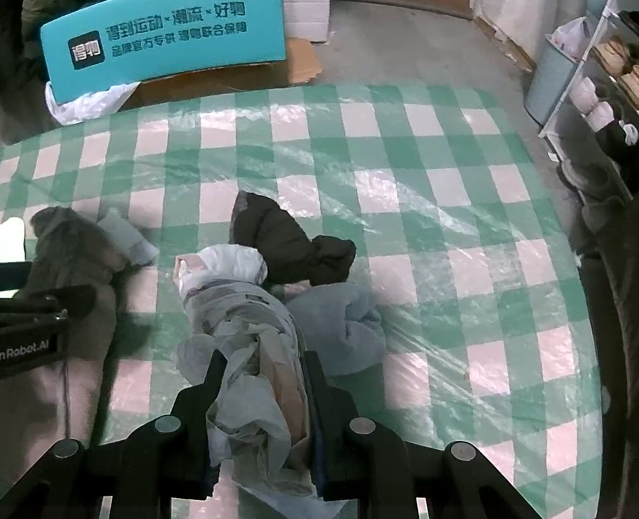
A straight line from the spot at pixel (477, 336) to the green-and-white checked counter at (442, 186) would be 117mm long.
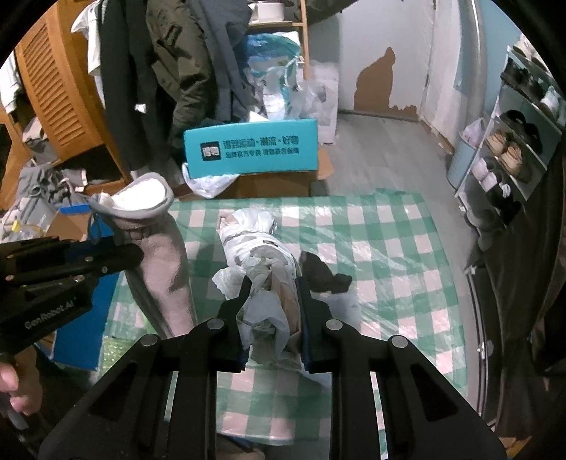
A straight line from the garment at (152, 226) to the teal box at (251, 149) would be 427mm long.
